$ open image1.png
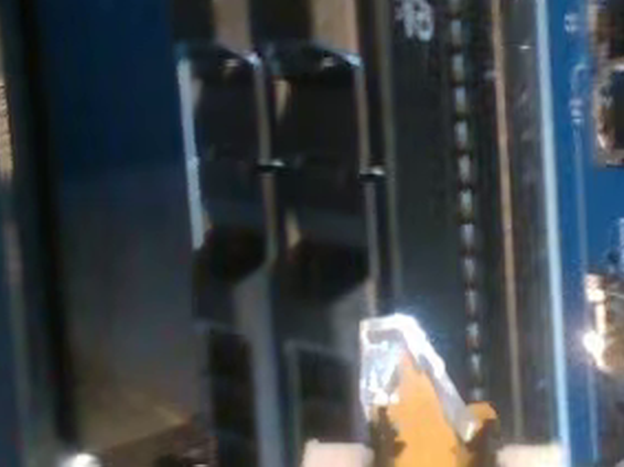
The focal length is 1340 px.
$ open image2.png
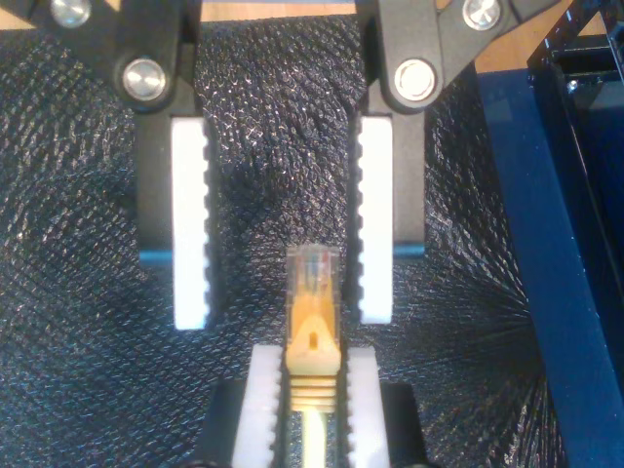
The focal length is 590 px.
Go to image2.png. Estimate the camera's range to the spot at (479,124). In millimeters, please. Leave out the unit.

566

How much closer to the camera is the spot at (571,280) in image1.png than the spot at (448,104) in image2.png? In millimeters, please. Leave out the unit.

345

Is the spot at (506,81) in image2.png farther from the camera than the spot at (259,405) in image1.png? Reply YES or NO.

YES

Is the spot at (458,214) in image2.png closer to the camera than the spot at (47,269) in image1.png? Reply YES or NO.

NO

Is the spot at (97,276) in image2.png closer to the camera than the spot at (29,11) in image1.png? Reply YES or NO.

NO

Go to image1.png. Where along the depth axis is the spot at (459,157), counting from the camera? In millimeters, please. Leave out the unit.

219

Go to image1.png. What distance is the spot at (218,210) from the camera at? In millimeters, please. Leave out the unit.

271

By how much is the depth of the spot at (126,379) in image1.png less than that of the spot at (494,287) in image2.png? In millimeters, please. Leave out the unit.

119

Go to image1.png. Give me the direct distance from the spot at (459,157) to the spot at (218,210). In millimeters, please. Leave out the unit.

67

